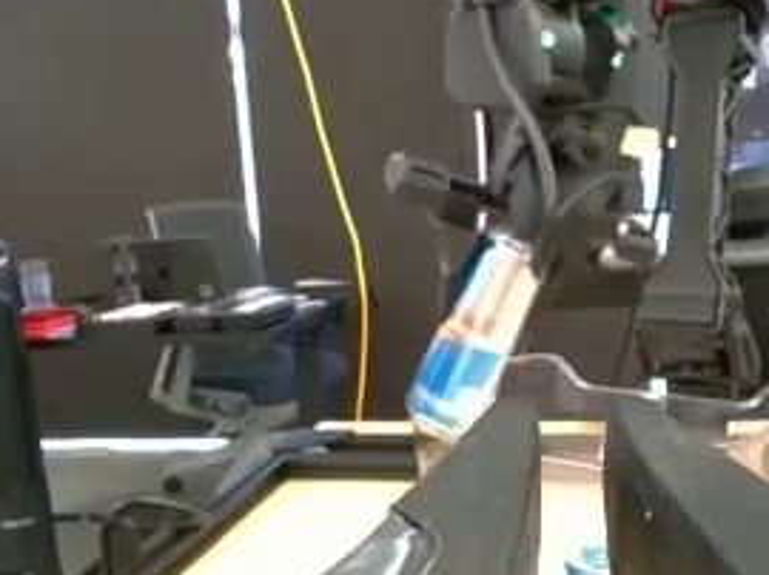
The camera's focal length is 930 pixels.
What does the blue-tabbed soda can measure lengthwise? 5.0 in
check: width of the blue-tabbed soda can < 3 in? yes
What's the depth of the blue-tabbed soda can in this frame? 21.3 in
